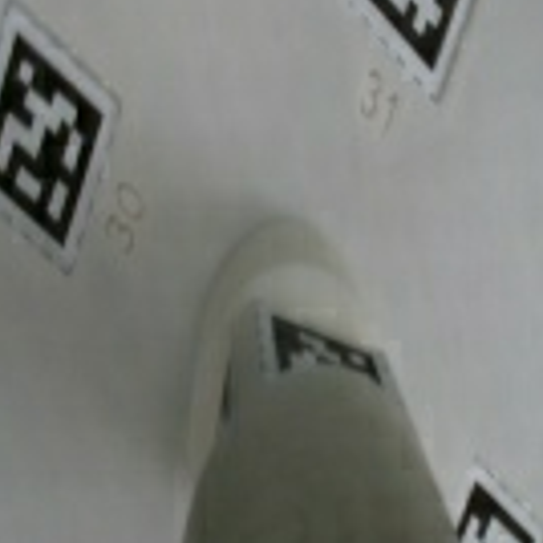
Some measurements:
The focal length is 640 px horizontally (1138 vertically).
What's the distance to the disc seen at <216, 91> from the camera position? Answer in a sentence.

From the look of it, the disc seen at <216, 91> is 14.8 cm from the camera.

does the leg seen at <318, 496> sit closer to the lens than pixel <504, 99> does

yep

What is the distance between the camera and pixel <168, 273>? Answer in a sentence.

Seen from the camera, pixel <168, 273> lies at a depth of 15.3 cm.

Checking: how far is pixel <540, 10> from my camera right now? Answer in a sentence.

Pixel <540, 10> sits 14.9 cm from the camera.

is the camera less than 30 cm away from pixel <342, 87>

yep

